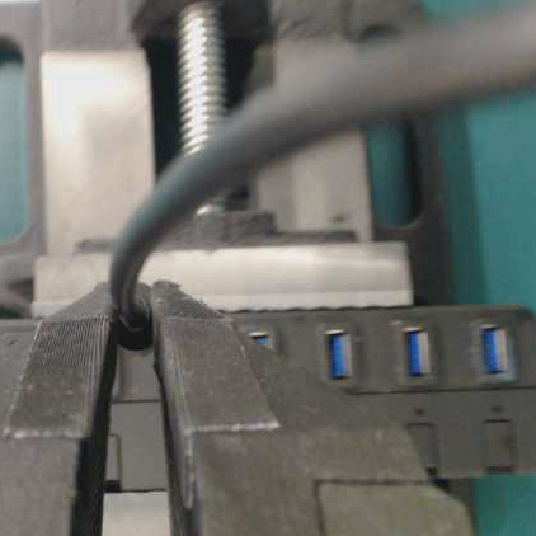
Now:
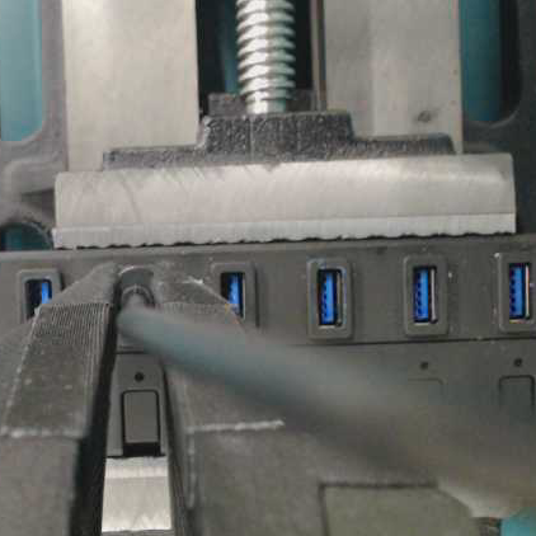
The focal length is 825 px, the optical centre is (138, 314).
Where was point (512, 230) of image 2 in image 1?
[409, 303]
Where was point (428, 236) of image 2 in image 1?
[338, 309]
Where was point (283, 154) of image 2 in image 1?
[222, 244]
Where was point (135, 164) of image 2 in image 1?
[101, 250]
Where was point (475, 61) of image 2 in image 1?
[386, 180]
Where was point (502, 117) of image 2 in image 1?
[408, 222]
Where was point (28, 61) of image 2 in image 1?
[17, 178]
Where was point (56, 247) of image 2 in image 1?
[35, 316]
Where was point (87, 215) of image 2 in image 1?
[61, 290]
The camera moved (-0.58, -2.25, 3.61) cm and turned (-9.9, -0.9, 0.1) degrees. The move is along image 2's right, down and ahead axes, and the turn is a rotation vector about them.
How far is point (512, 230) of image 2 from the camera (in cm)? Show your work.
In image 1: (409, 303)
Lens distortion: small
With the camera's turn undone = (409, 303) rotated by (9.9, 0.9, -0.1) degrees = (428, 158)
Disparity in x = 428 - 512 = -84 px
Pixels from centre = 428 - 138 = 290 px
Depth = (focal length × move right - pixels from centre × move ahead) / disparity = (825 × (-0.58) - 290 × 3.61) / (-84) = (-478.5 - 1046.9) / (-84) = -1525.4 / (-84) = 18.2 cm
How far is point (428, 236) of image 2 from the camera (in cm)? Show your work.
In image 1: (338, 309)
Lens distortion: small
With the camera's turn undone = (338, 309) rotated by (9.9, 0.9, -0.1) degrees = (355, 164)
Disparity in x = 355 - 428 = -73 px
Pixels from centre = 355 - 138 = 217 px
Depth = (focal length × move right - pixels from centre × move ahead) / disparity = (825 × (-0.58) - 217 × 3.61) / (-73) = (-478.5 - 783.37) / (-73) = -1261.87 / (-73) = 17.3 cm
